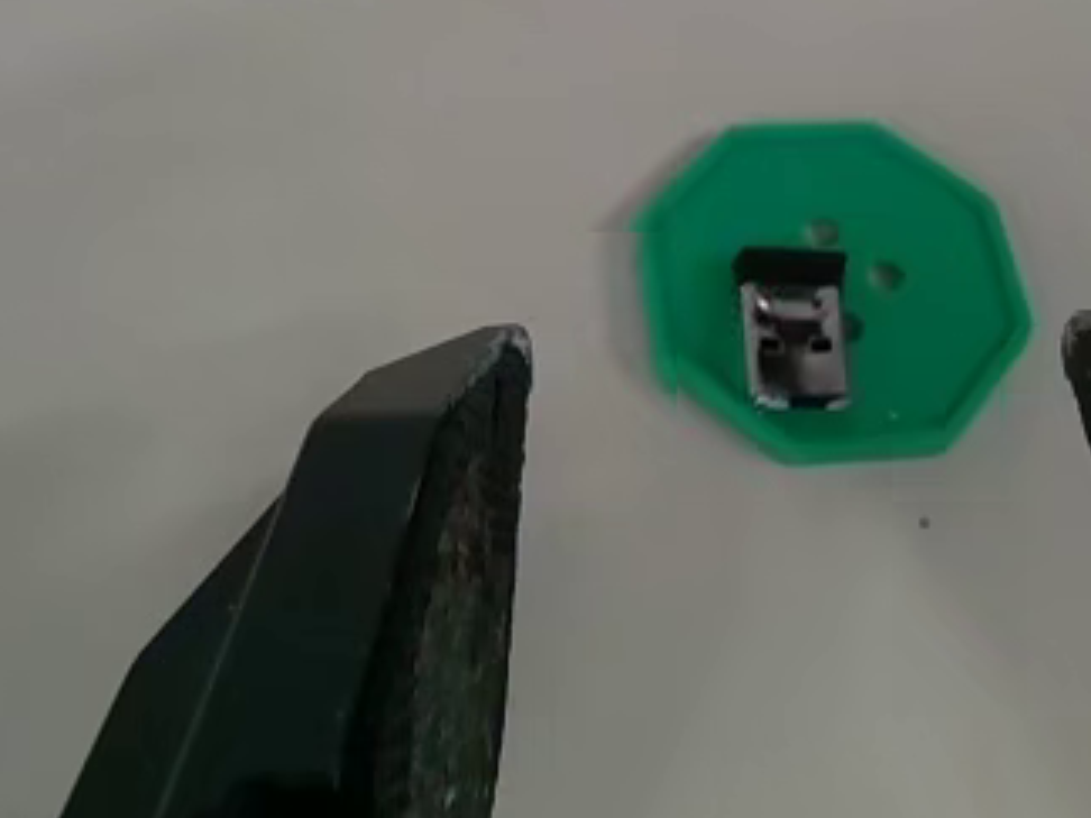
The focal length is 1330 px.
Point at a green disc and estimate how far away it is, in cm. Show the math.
Pixel: (934, 308)
Edge pixels: (671, 182), (986, 397)
Size in the image = √((986 − 671)² + (397 − 182)²) = 381 px
True size ≈ 4.7 cm
Depth = focal length × true size ÷ size in the image = 1330 × 4.7 ÷ 381 = 16.4 cm
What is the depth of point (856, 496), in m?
0.150
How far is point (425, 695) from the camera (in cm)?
6.7
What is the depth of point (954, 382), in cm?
15.7
